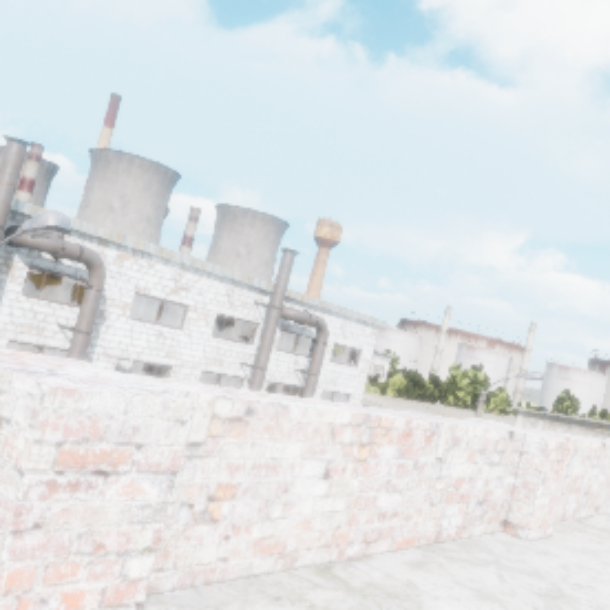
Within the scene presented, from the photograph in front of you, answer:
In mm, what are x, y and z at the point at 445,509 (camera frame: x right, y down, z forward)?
(935, 1373, 4762)

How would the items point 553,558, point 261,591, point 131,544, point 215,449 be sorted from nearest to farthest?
1. point 131,544
2. point 215,449
3. point 261,591
4. point 553,558

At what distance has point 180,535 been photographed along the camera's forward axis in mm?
2848

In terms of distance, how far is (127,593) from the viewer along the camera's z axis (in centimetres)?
241

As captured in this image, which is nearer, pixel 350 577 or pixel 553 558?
pixel 350 577

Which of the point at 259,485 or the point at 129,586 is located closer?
the point at 129,586

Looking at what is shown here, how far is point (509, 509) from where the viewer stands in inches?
223

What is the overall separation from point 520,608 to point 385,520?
0.84 metres

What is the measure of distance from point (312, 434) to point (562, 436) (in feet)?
13.5

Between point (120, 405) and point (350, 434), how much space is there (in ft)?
5.59

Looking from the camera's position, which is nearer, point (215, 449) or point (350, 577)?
point (215, 449)

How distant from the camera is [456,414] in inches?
2925

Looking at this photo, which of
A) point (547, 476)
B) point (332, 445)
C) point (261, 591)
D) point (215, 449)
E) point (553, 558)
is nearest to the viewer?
point (215, 449)

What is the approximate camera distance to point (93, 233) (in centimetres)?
2460

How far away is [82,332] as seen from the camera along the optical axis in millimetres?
23813

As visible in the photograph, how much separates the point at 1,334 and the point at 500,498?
68.0ft

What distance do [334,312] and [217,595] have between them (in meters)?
34.1

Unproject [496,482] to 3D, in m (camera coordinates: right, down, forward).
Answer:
(1.44, 1.36, 5.40)

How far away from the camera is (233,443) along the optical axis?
300 cm

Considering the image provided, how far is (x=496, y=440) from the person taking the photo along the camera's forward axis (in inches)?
207

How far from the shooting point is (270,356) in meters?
33.6

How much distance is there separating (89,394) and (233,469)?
1.04 m

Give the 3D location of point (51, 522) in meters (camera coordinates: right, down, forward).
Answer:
(-0.76, 0.66, 2.13)
